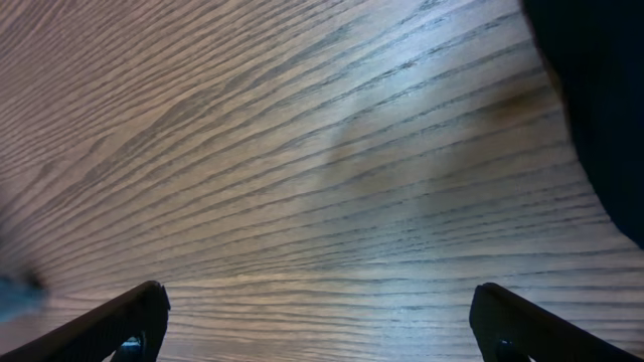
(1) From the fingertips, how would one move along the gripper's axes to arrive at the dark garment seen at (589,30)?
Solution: 9.1cm right / 7.2cm up / 4.9cm forward
